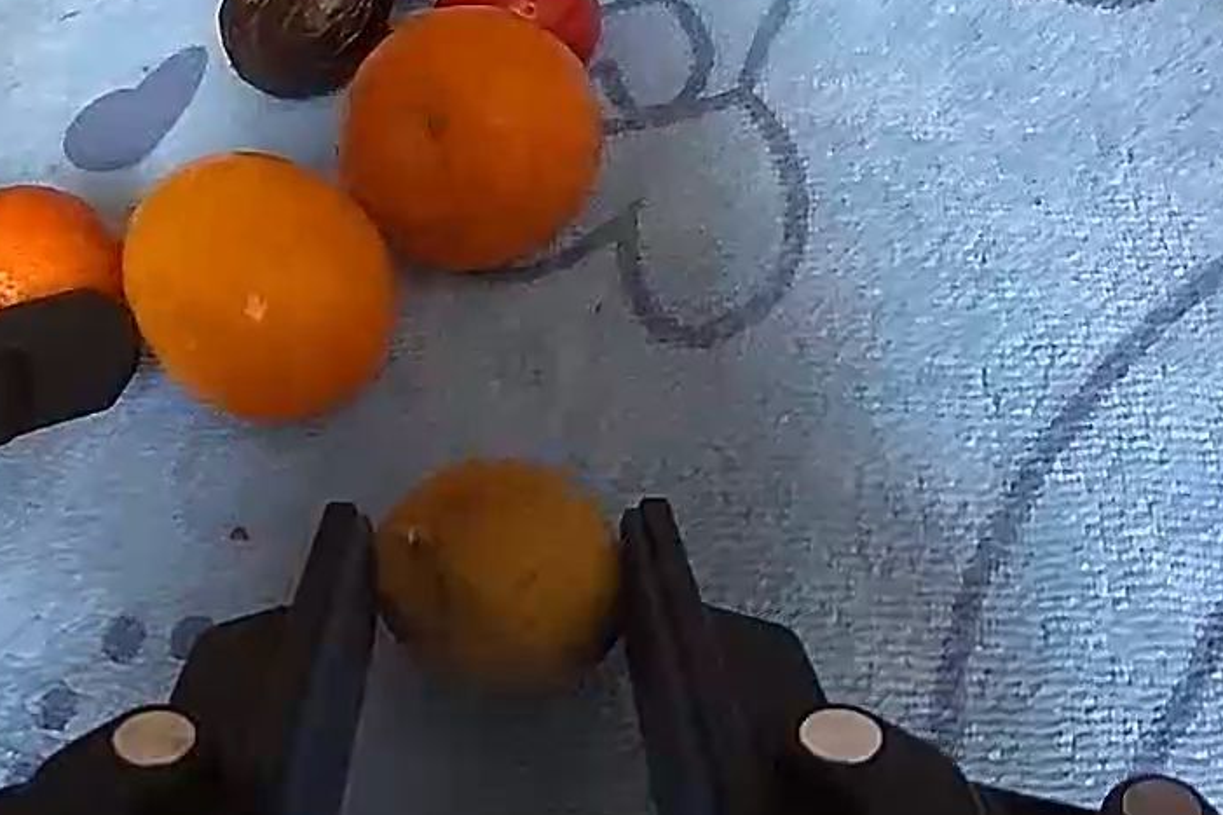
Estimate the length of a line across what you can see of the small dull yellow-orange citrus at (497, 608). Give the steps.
Actual size ~ 2.5 cm
Endpoints: (497, 461), (497, 690)
Size in the image = 690 - 461 = 229 px
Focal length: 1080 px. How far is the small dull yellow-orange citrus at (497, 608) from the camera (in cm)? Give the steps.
Distance from the camera = focal length * actual size / size in the image = 1080 * 2.5 / 229 = 11.8 cm
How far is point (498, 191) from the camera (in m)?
0.15
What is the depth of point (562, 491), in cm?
11.5
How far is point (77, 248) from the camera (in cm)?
15.9
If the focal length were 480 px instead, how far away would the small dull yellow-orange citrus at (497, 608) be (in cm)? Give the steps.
Distance from the camera = focal length * actual size / size in the image = 480 * 2.5 / 229 = 5.2 cm
